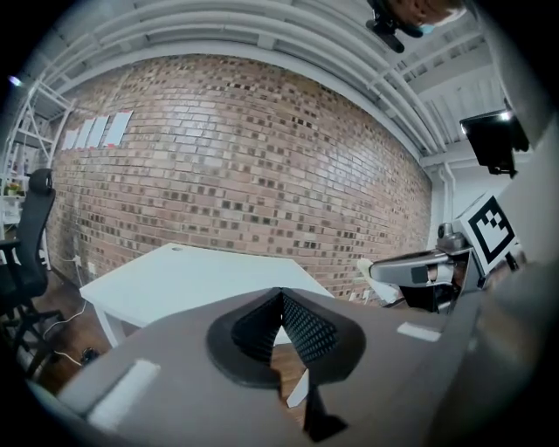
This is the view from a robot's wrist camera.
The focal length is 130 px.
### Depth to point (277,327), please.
3.7 in

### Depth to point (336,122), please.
37.1 in

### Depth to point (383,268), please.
5.3 in

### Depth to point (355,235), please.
41.8 in

